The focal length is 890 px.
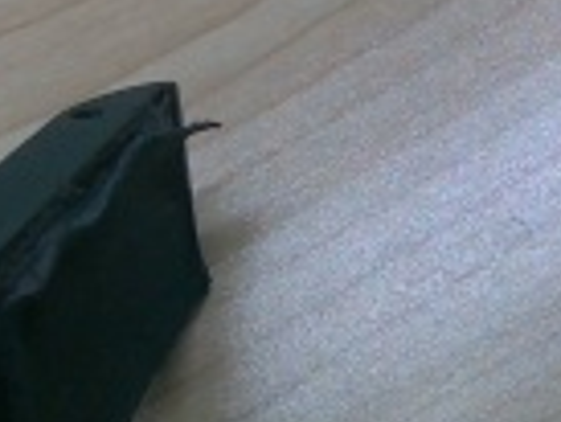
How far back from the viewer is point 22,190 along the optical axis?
3.02 inches

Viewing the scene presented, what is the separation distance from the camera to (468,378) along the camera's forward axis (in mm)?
101

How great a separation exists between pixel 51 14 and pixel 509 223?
0.219 ft

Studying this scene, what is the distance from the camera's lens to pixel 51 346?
0.240ft

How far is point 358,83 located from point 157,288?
42 mm

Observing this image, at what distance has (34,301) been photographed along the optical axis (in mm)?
70

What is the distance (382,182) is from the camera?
0.364ft

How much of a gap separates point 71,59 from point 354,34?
36 mm

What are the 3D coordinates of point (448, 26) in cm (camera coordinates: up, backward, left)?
(2.5, -11.8, -2.3)

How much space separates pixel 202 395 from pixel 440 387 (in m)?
0.026

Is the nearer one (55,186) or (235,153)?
(55,186)

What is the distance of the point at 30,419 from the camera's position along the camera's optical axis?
0.071 metres

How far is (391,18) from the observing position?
11.9 centimetres

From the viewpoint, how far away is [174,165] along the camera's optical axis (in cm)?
9.0

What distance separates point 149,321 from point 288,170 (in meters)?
0.033

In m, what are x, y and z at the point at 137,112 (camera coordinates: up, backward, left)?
(0.009, -0.087, 0.013)

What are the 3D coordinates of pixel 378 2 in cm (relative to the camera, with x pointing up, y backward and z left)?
(2.9, -12.1, -1.3)

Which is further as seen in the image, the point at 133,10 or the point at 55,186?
the point at 133,10

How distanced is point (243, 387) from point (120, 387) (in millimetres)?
23

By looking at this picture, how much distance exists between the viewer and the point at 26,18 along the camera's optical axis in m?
0.126
